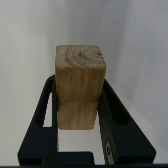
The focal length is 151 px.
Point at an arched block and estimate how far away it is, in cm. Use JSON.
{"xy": [79, 86], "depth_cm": 9.4}
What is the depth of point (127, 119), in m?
0.08
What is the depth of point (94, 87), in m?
0.10
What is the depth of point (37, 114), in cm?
8.4
